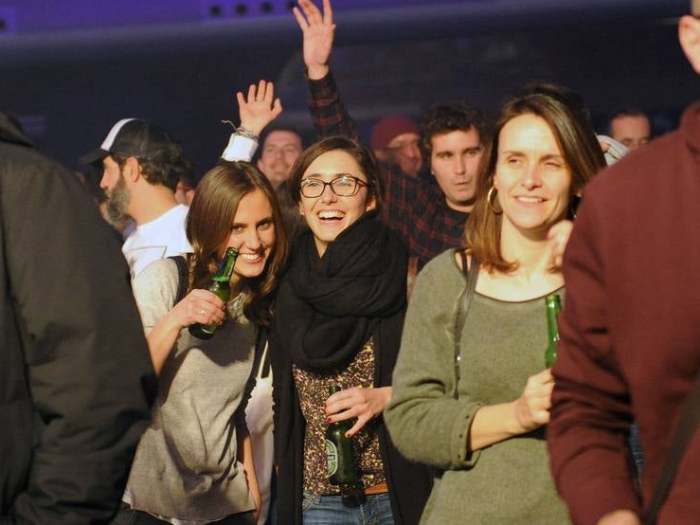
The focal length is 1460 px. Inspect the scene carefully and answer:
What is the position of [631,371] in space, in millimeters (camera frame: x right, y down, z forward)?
(433, 169, 2279)

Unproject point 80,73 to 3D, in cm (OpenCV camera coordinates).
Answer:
(-264, -185, 1430)

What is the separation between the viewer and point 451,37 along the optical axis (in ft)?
40.6

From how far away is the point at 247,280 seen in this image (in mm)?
4904

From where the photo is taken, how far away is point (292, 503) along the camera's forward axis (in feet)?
15.1

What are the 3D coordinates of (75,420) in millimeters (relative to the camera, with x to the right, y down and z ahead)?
(-488, 280, 2573)

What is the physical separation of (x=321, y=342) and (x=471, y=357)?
43.2 inches

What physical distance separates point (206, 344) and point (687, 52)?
105 inches

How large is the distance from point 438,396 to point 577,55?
39.1 ft

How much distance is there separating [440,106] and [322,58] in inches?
20.8

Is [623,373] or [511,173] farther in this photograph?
[511,173]

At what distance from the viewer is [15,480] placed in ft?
8.59

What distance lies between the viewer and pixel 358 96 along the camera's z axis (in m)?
15.1

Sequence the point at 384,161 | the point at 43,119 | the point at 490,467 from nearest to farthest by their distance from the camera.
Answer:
the point at 490,467 → the point at 384,161 → the point at 43,119

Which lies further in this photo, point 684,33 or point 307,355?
point 307,355

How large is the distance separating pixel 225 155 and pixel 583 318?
129 inches

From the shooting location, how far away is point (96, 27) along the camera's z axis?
481 inches

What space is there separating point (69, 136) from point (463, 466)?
11550 millimetres

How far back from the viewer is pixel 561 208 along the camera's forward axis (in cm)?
358

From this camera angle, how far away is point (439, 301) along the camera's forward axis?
3.61m

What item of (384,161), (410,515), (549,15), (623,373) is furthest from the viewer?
(549,15)

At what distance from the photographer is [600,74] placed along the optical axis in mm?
15013
